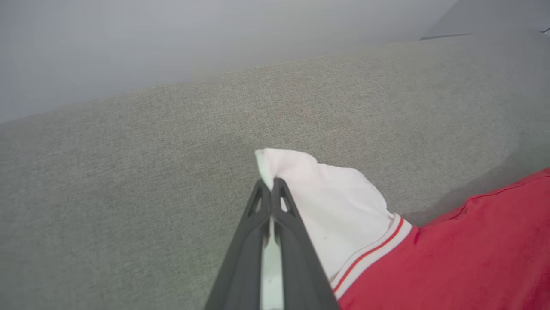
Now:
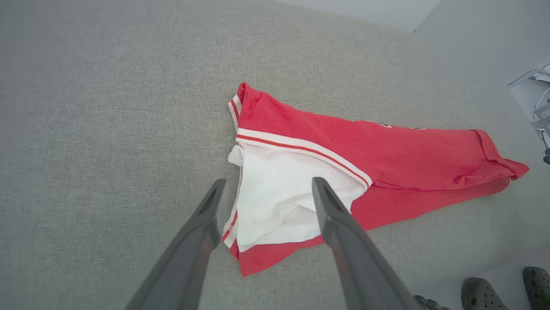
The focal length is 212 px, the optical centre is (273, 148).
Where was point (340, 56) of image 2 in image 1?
[404, 198]
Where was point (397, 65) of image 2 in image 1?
[485, 170]
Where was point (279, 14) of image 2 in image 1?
[289, 133]
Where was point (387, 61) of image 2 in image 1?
[471, 169]
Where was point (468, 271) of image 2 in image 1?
out of view
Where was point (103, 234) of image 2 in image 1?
out of view
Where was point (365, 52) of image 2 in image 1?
[438, 165]
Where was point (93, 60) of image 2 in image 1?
out of view
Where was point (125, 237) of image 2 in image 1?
out of view
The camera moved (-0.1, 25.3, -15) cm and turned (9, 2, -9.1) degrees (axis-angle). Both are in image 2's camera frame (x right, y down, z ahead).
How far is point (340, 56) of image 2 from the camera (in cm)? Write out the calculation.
In image 1: (404, 198)
Lens distortion: small
Without the rotation = (404, 198) rotated by (-9, -2, 9.1) degrees = (389, 254)
Parallax in y = 254 − 56 = 198 px
Pixels from centre = 254 − 148 = 106 px
Depth = (focal length × move down − pixels from centre × move ahead) ÷ parallax = (212 × 25.3 − 106 × (-15)) ÷ 198 = (5363.6 − (-1590)) ÷ 198 = 6953.6 ÷ 198 = 35.1 cm
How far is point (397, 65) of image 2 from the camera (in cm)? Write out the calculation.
In image 1: (485, 170)
Lens distortion: too large to triangulate
Estimated depth ≈ 38.2 cm
